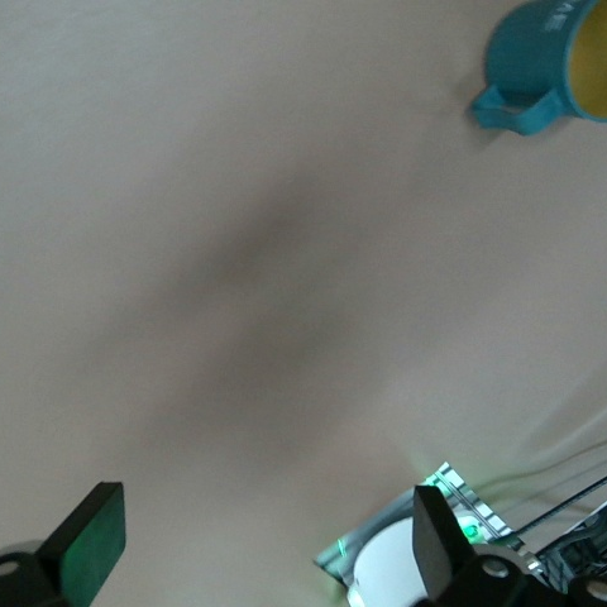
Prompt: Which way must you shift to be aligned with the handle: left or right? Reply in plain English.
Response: For alignment with the handle, the direction of travel is right.

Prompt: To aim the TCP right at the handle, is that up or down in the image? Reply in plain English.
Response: In the wrist camera image, pointing straight at the handle requires the gripper to move up.

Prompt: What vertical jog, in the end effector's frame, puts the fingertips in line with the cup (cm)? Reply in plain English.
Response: In the gripper's own frame, the cup's up/down displacement from the approach line is 21.6 cm up.

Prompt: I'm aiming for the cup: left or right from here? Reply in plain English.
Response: The cup is positioned to the gripper's right.

